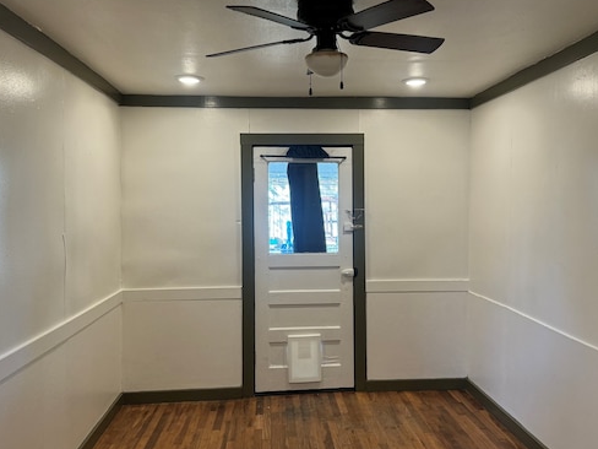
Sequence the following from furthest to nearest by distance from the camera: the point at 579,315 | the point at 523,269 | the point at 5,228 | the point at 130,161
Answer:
1. the point at 130,161
2. the point at 523,269
3. the point at 579,315
4. the point at 5,228

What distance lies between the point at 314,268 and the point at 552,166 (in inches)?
76.9

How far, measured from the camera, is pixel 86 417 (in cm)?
303

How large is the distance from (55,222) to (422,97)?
285 centimetres

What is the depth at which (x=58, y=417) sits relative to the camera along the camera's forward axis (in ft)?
8.52

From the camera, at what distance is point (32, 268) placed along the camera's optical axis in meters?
2.31

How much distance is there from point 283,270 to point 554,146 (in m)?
2.19

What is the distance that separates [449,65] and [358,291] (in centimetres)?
190

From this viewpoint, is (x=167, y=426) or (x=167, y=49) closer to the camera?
(x=167, y=49)

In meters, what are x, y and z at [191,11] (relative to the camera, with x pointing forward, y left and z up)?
(2.09, 0.47, 0.94)

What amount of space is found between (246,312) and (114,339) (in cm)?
101

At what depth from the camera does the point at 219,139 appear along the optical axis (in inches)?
151

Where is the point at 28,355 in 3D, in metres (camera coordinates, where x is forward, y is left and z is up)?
(2.25, 1.25, -0.60)

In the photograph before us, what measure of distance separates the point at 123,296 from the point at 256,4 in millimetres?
2629

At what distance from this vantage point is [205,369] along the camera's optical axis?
389 cm

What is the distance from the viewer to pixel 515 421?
10.3 feet

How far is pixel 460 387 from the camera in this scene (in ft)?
13.0

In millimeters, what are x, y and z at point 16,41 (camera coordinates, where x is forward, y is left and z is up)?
(2168, 1269, 826)

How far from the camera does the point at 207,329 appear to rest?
12.7 ft

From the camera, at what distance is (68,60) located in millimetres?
2698

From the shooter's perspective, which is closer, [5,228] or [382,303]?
[5,228]

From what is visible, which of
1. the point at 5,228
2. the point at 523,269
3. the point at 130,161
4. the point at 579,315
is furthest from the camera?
the point at 130,161
